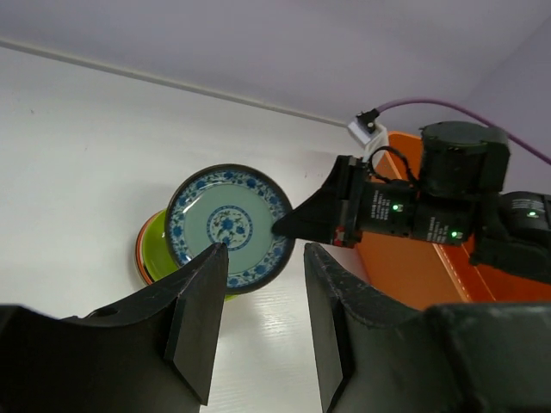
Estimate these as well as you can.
From the wrist camera view, how far is the plate seen at (228, 204) from the fingertips? Answer in cm. Format: JSON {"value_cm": 25.5}
